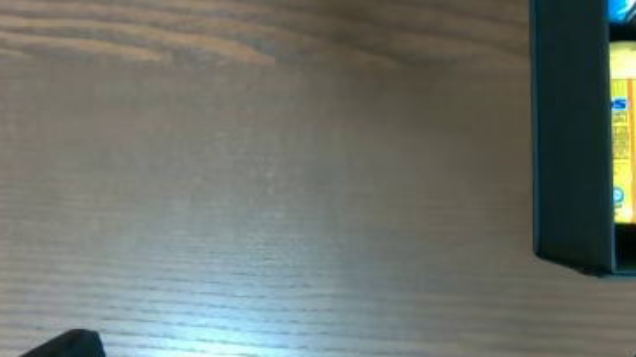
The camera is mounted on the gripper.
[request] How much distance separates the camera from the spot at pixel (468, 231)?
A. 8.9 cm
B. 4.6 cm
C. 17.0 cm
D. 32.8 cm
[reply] D.
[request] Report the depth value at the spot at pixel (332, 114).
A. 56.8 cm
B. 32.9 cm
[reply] B.
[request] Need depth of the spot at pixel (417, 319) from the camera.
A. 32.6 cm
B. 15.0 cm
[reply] A.
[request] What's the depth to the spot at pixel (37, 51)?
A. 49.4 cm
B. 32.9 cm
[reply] B.
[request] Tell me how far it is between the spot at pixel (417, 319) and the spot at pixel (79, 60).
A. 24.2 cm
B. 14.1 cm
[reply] A.
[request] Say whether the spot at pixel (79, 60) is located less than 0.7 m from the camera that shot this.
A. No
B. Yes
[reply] B.
